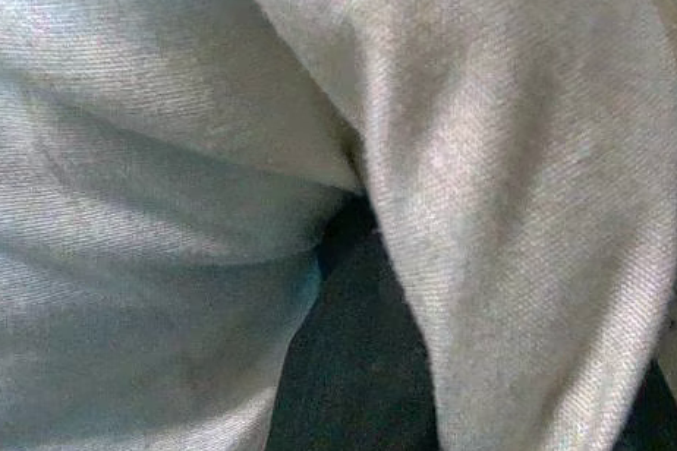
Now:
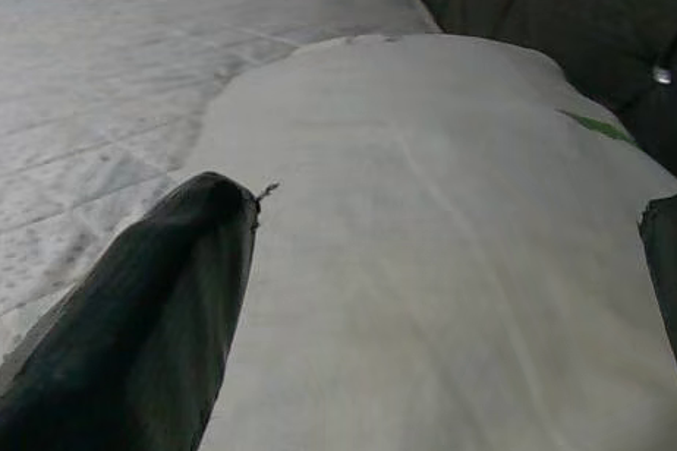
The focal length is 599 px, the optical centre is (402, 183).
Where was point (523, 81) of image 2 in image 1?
out of view
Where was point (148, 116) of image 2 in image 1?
out of view
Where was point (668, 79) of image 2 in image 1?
out of view
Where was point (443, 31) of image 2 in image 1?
out of view
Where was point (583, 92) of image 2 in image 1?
out of view
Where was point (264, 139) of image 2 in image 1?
out of view
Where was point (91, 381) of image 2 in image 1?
on the gripper
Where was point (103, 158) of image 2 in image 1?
out of view
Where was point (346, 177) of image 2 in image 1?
out of view
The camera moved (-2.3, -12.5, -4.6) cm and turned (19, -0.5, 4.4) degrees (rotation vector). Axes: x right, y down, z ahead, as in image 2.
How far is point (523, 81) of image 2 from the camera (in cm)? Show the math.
Same point in image 1: out of view, so can't triangulate
Depth by eye ≈ 40.3 cm
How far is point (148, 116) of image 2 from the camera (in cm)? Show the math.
Same point in image 1: out of view, so can't triangulate
Depth by eye ≈ 69.9 cm
